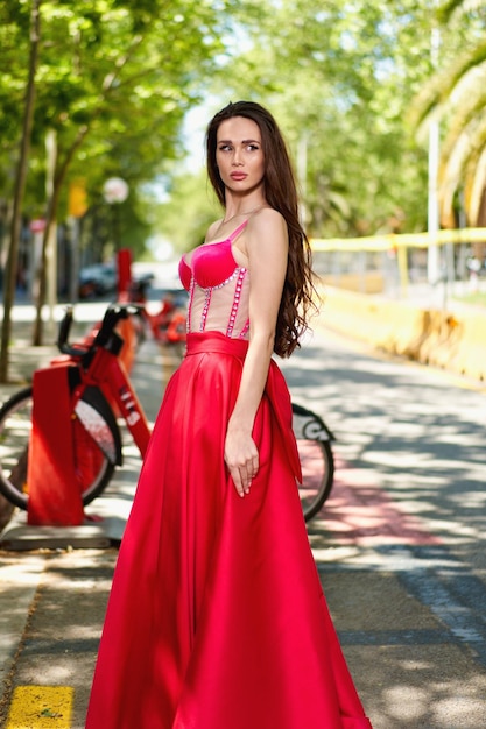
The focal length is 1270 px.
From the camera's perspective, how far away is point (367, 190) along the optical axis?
63.9 metres

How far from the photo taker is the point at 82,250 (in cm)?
6638

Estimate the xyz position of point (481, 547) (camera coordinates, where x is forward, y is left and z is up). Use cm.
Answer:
(662, -125, -96)

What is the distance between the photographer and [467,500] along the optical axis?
786cm

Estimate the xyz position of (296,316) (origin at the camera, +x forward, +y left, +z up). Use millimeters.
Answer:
(3615, -153, 138)

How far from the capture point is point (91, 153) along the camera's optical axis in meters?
24.5

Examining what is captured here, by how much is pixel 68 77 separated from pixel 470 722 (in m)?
13.8

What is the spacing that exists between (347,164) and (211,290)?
186 ft

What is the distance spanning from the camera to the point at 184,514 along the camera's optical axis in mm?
3479

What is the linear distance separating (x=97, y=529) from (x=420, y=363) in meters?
12.4

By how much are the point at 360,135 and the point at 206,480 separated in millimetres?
51295

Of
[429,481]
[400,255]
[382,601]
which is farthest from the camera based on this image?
[400,255]

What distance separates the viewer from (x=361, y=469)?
29.5 feet

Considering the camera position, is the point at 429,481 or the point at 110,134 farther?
the point at 110,134

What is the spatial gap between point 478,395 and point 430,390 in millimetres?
694

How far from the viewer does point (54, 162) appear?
22406 mm

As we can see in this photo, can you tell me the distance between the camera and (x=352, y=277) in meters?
29.2

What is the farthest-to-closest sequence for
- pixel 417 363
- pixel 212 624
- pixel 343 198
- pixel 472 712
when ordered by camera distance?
pixel 343 198 > pixel 417 363 > pixel 472 712 > pixel 212 624

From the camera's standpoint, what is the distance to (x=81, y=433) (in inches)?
269

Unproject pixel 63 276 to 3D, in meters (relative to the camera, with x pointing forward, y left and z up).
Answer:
(58.28, 8.24, 4.04)

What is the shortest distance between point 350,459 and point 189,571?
6.03m

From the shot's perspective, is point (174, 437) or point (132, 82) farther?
point (132, 82)
